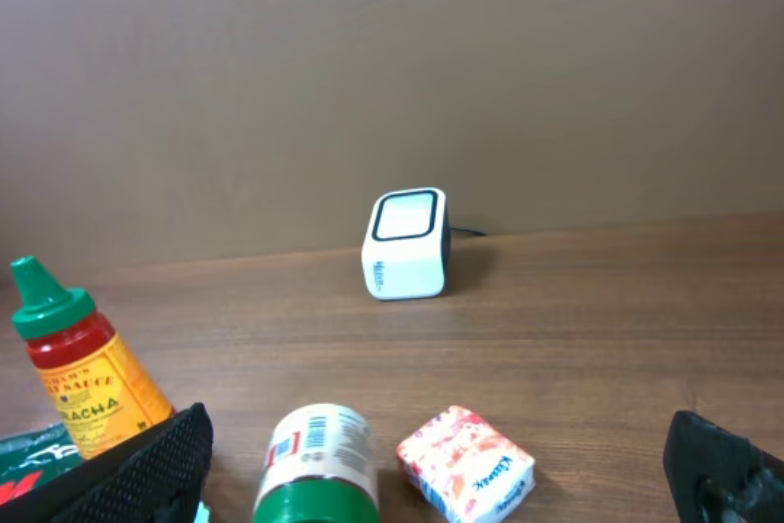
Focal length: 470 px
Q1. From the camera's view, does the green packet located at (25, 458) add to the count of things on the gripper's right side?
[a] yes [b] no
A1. [b] no

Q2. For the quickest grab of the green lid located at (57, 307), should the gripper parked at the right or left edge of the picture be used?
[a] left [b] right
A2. [a] left

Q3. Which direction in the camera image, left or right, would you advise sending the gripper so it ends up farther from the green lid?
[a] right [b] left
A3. [a] right

